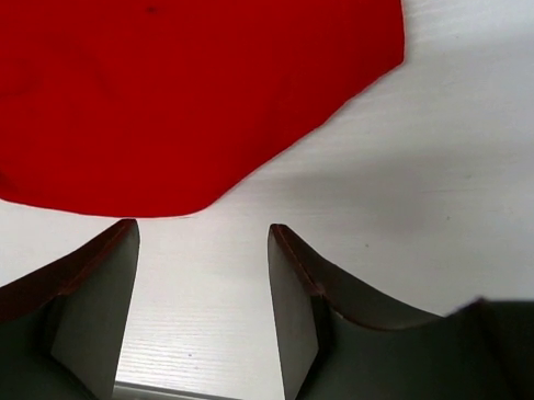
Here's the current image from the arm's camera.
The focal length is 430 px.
am i left of the red cloth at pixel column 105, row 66
Yes or no?
Answer: No
How much more forward travel do the fingers need to be level with the red cloth? Report lengths in centimetres. Leave out the unit.
Answer: 11.2
